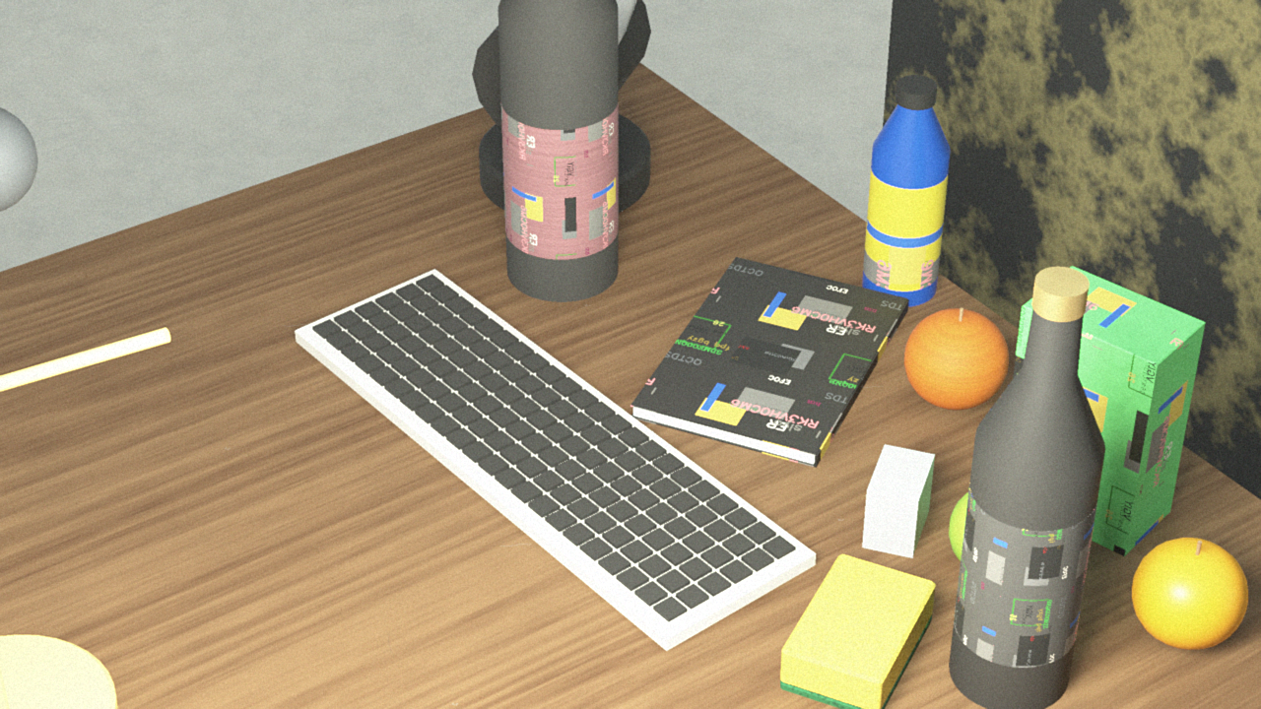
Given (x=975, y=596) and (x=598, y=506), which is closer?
(x=975, y=596)

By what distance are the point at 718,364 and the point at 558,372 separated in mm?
120

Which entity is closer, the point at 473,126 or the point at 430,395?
the point at 430,395

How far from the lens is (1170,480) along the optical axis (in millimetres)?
1578

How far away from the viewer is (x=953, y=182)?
91.36 inches

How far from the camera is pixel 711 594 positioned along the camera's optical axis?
4.964 ft

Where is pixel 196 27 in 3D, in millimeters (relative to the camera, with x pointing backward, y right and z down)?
(-3901, -728, -549)

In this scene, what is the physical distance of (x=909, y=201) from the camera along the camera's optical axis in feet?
5.72

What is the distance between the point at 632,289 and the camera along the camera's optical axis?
1.82 m

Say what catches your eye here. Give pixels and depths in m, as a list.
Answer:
- book (771, 360): 1.725 m
- bottle (907, 196): 1.740 m

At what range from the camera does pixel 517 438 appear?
164.1 centimetres

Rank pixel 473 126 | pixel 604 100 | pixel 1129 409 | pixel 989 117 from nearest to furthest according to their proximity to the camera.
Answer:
1. pixel 1129 409
2. pixel 604 100
3. pixel 473 126
4. pixel 989 117

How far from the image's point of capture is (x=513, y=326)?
1779 millimetres

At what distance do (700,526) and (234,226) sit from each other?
536 millimetres

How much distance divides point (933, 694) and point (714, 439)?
0.29m

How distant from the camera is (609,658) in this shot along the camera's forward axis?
1487 mm

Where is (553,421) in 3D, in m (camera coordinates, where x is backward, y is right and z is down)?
(-1.657, -0.055, 0.048)

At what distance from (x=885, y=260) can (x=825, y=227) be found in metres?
0.12
